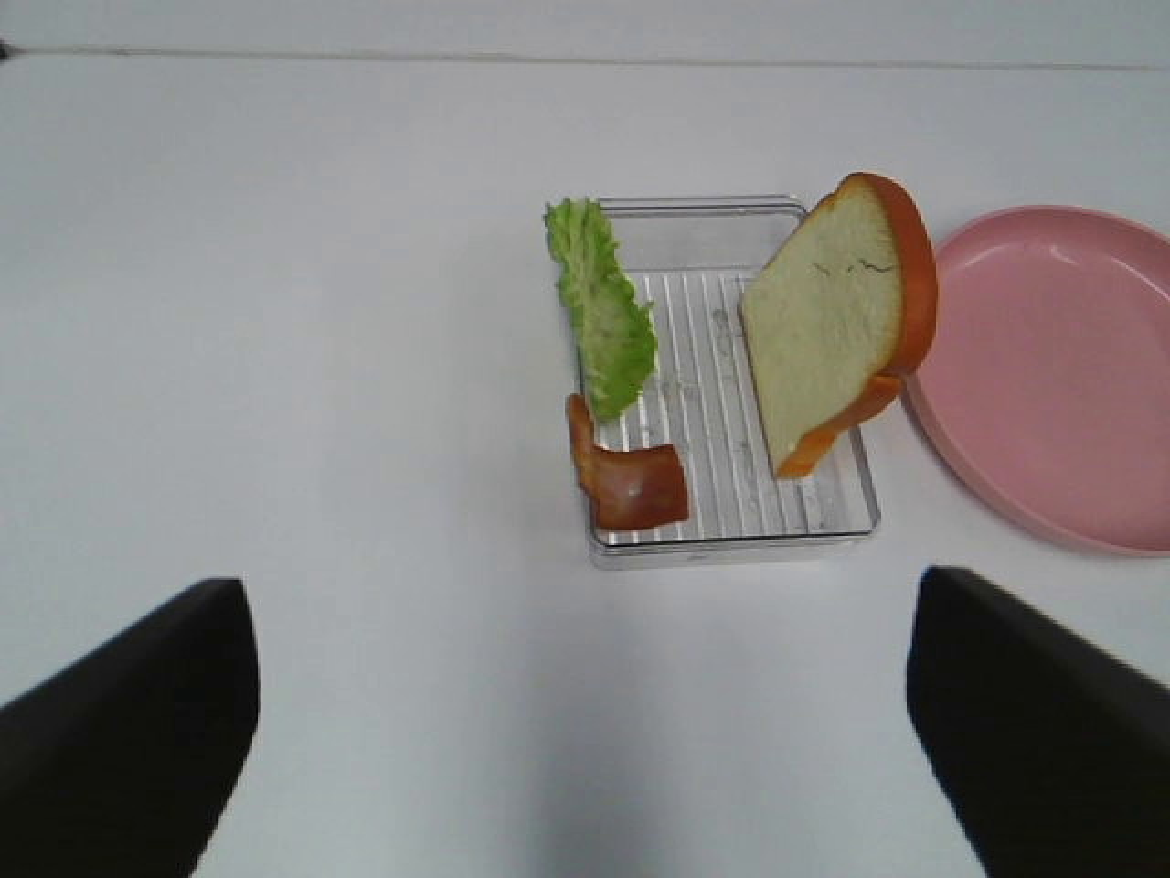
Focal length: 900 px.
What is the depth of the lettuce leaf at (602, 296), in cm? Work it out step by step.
True span ≈ 10.9 cm
Endpoints: (576, 199), (632, 402)
Span in pixels = √((632 - 576)² + (402 - 199)²) = 211 px
Depth = focal length × true span / span in pixels = 900 × 10.9 / 211 = 46.5 cm
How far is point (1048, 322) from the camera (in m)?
0.52
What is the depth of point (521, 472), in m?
0.46
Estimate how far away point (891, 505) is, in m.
0.47
